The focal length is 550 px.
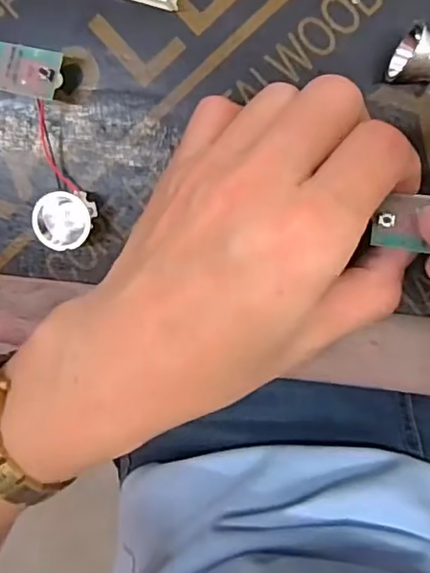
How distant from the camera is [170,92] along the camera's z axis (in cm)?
20.9

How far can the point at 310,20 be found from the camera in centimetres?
20.0

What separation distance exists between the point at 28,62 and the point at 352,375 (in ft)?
0.564

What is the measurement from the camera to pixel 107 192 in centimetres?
22.0

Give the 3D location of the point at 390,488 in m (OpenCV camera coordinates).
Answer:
(0.096, 0.107, 0.356)

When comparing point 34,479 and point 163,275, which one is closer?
point 163,275

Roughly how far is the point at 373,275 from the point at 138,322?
83 mm

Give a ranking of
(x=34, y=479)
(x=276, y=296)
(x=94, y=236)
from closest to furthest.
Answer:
(x=276, y=296) → (x=34, y=479) → (x=94, y=236)

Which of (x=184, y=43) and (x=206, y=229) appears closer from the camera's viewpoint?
(x=206, y=229)

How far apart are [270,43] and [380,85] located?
44 millimetres

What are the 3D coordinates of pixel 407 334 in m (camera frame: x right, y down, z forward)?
(0.069, 0.014, 0.218)

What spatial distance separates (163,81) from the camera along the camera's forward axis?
0.683 feet

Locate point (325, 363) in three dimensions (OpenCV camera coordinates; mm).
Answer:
(40, 26, 225)

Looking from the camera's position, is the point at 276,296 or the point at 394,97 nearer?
the point at 276,296

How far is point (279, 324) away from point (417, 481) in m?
0.234

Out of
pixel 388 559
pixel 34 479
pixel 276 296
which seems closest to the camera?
pixel 276 296

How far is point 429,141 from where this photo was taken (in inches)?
8.24

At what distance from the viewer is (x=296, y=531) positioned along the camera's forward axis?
0.343m

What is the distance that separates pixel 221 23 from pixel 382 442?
28.6 cm

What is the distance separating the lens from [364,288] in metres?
0.198

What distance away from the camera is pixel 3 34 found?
20.7 cm

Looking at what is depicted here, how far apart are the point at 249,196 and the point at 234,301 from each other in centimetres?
3.1

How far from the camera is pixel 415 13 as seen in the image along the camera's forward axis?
0.653 ft
